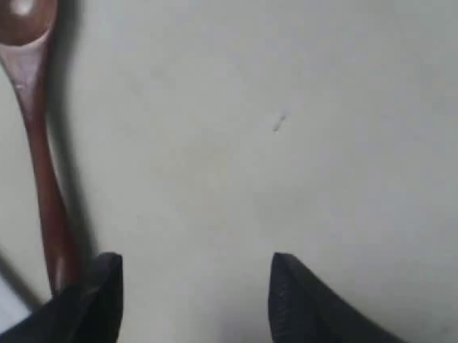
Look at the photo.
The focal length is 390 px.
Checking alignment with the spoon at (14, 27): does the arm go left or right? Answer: left
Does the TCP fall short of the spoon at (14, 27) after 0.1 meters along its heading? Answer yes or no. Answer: no
